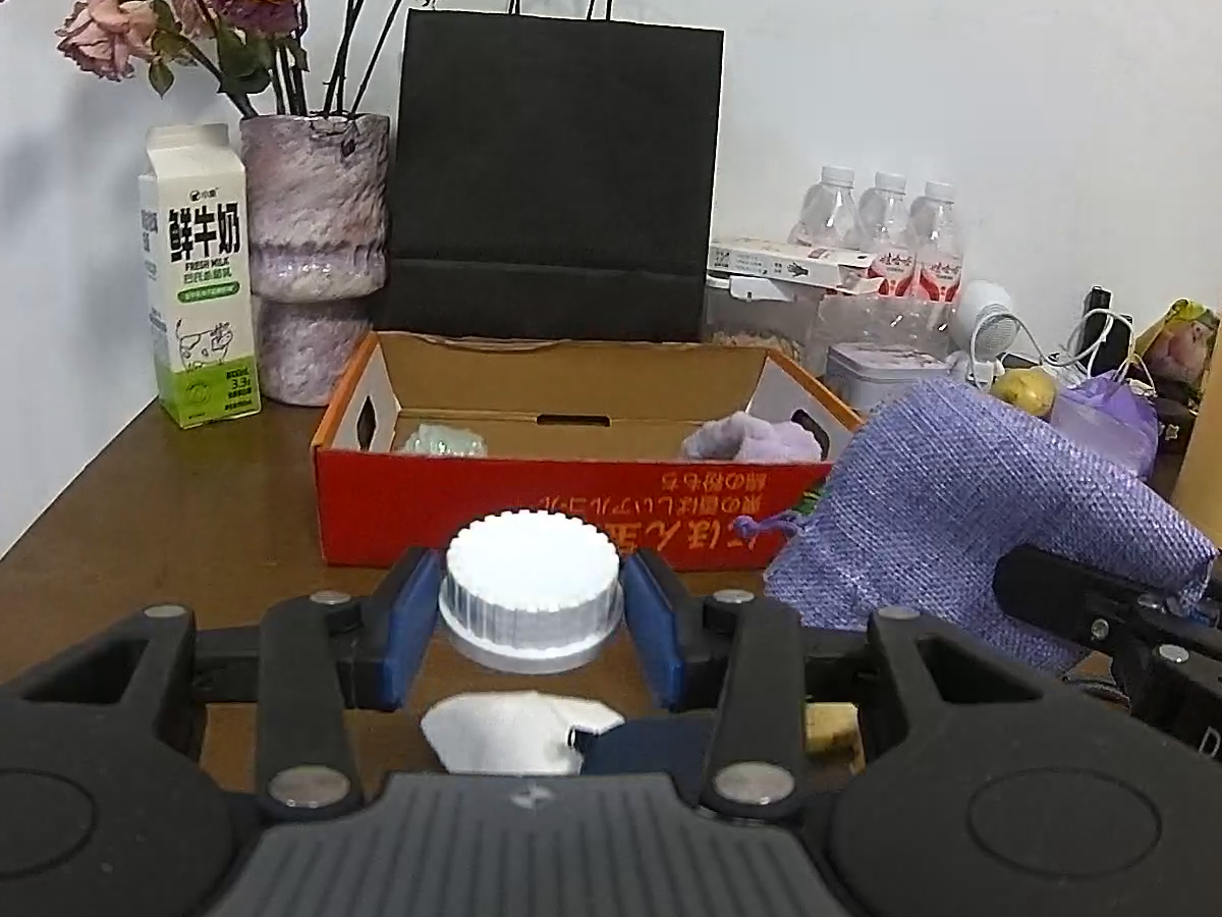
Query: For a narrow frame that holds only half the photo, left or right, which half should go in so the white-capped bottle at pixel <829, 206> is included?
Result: right
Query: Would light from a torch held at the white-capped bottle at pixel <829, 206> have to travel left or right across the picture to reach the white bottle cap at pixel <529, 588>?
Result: left
